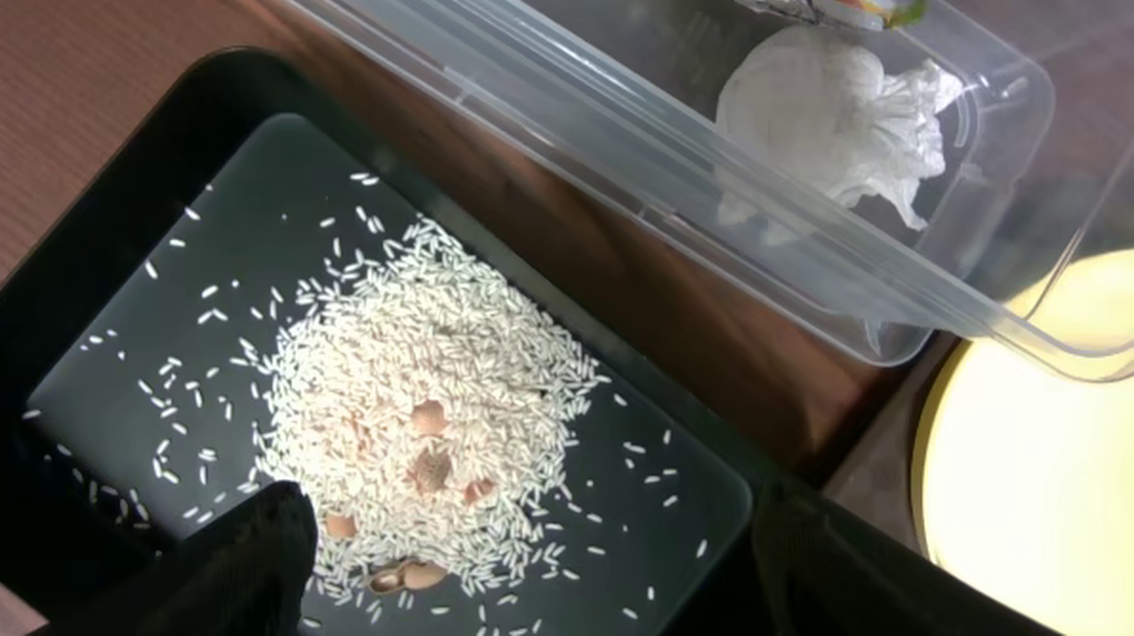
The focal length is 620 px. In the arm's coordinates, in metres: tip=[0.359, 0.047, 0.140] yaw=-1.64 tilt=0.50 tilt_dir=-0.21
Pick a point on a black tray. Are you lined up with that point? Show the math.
Black tray: pixel (229, 139)
Where the gripper would land: (498, 396)
Offset right in the picture ~ -0.104 m
Offset up in the picture ~ 0.097 m
Picture right, in the arm's axes = (cos(yaw), sin(yaw)) = (cos(-1.64), sin(-1.64)) = (-0.069, -0.998)
Picture up, in the arm's axes = (-sin(yaw), cos(yaw)) = (0.998, -0.069)
Move = offset right * picture right + offset up * picture up = -0.104 * (-0.069, -0.998) + 0.097 * (0.998, -0.069) = (0.104, 0.097) m
Target = tip + move = (0.359, 0.047) + (0.104, 0.097) = (0.463, 0.144) m
Length of the move = sqrt(0.104**2 + 0.097**2) = 0.142 m
Lined up (within 0.02 m)? 0.142 >= 0.02, so no
